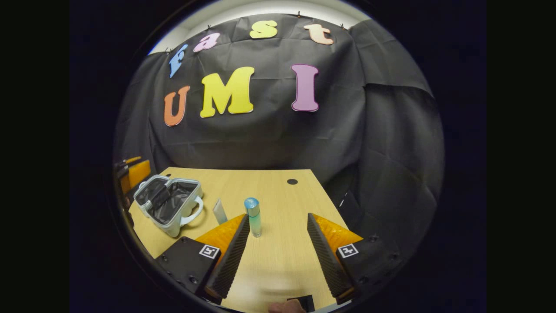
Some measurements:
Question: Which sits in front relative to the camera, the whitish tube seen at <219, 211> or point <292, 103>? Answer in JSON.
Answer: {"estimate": "whitish tube seen at <219, 211>"}

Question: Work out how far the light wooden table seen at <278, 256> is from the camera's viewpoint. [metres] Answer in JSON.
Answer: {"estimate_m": 0.261}

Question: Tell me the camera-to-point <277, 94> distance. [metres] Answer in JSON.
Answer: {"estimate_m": 0.657}

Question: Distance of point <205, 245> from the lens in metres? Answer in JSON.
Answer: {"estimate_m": 0.066}

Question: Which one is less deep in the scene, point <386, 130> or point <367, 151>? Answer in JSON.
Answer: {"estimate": "point <386, 130>"}

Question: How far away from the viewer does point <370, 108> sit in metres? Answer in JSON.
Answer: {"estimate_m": 0.684}

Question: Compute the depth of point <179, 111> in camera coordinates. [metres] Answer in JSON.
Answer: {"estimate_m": 0.703}

